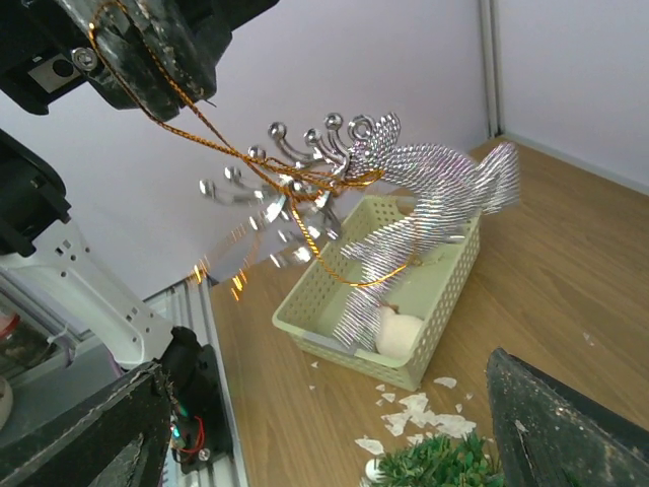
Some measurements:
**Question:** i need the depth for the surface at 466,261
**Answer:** 56.6 cm

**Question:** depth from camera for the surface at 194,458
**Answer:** 51.1 cm

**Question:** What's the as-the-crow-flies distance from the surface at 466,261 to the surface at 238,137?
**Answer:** 44.5 cm

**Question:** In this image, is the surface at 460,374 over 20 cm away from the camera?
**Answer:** yep

